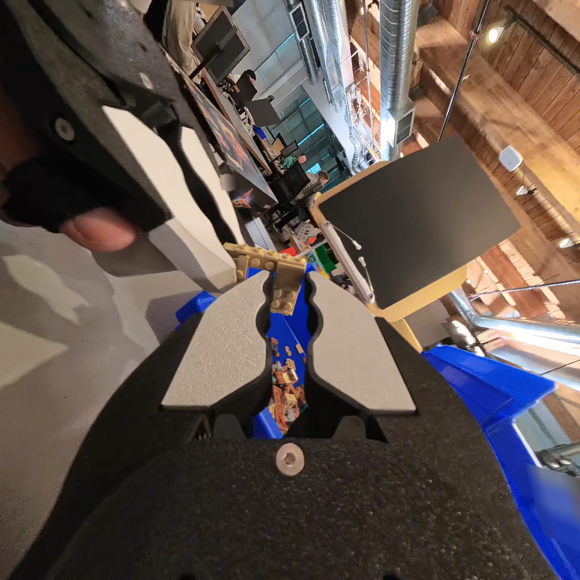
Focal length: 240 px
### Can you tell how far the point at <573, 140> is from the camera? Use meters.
2.488 m

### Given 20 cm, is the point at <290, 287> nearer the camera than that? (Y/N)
Y

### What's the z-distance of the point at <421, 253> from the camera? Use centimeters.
54.9 cm

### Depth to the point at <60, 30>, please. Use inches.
3.0 in

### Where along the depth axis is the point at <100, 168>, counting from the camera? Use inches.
3.2 in

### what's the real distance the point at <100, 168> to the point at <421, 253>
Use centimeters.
59.1 cm

